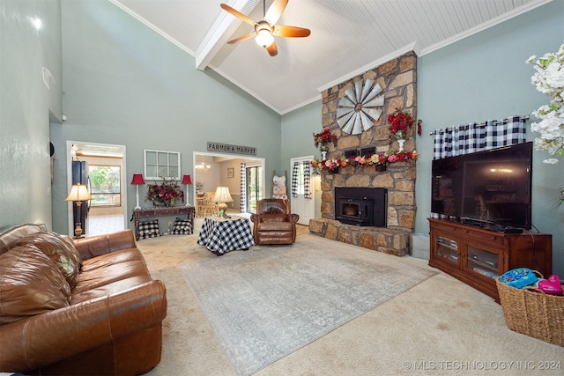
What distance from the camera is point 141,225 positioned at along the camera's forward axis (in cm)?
500

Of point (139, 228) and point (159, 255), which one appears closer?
point (159, 255)

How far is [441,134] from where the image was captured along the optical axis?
3.62 meters

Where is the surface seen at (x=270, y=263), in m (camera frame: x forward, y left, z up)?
(3.37, 0.18, -1.12)

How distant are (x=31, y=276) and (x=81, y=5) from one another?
5.73 metres

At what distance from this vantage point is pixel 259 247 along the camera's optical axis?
4.21m

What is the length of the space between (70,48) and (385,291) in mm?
6651

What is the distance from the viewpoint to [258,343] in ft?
5.59

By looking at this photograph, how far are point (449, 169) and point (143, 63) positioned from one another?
20.5 ft

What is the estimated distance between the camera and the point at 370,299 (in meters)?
2.32

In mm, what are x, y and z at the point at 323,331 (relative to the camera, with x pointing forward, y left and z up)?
(1832, -337, -1156)

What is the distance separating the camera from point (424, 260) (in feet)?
11.8

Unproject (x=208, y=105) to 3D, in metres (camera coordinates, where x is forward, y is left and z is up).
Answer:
(5.96, 1.93, 2.17)

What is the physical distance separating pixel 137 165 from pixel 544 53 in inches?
270

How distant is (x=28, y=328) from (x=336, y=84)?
222 inches

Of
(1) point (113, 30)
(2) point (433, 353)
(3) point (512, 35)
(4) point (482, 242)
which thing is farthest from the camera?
(1) point (113, 30)

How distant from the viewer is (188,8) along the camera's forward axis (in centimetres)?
425

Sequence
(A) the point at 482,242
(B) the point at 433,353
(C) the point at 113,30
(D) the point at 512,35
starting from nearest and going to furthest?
(B) the point at 433,353
(A) the point at 482,242
(D) the point at 512,35
(C) the point at 113,30

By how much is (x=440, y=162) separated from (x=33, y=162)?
5163 mm

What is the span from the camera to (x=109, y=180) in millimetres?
9219

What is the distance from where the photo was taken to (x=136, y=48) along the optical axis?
500cm

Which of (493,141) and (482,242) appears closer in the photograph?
(482,242)

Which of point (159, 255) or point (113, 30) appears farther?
point (113, 30)
